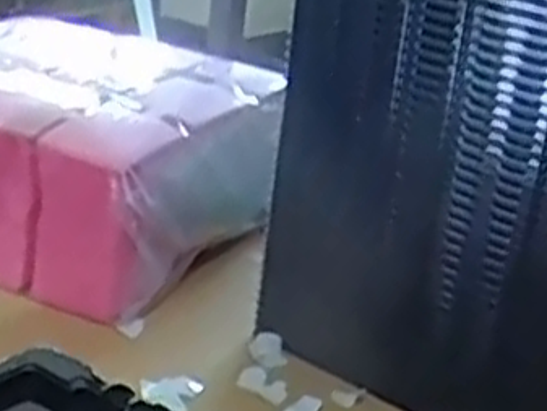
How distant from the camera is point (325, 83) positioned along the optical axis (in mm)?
724

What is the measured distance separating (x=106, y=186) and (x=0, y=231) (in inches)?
4.80

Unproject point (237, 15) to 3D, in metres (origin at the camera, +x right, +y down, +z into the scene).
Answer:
(-0.038, -0.200, 1.171)

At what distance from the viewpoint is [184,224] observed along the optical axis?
869 mm

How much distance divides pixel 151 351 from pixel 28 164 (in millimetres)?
165

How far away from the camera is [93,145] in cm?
81.3

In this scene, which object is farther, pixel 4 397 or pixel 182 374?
pixel 182 374

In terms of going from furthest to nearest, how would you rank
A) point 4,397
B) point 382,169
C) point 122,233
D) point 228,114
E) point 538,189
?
point 228,114, point 122,233, point 382,169, point 538,189, point 4,397

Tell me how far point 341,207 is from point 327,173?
25 mm

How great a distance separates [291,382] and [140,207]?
165mm

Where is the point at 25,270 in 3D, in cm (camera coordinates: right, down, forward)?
(-19.0, 5.0, 84.1)

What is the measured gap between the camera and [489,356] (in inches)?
26.72

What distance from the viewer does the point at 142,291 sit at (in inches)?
32.16

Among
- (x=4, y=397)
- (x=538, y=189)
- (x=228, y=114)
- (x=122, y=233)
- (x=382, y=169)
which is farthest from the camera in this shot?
(x=228, y=114)

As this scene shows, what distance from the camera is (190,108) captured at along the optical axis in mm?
985

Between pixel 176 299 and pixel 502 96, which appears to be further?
pixel 176 299

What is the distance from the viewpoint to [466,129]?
670 mm

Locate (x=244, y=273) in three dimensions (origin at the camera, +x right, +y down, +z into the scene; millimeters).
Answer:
(-24, 55, 889)

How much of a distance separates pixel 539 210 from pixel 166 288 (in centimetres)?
32.6

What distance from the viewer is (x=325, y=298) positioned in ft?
2.522

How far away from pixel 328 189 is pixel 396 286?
0.081 m

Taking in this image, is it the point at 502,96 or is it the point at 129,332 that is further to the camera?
the point at 129,332

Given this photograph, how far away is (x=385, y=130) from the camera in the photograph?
27.70 inches
